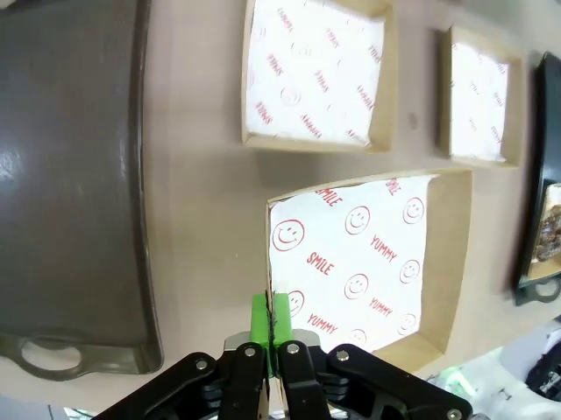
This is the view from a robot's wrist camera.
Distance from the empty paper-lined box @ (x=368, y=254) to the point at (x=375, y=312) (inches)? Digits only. 1.6
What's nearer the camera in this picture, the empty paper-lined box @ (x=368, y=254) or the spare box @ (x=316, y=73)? empty paper-lined box
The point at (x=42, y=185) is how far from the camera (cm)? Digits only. 23.3
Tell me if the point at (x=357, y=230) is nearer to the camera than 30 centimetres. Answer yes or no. yes
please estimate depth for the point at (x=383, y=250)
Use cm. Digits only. 16.4
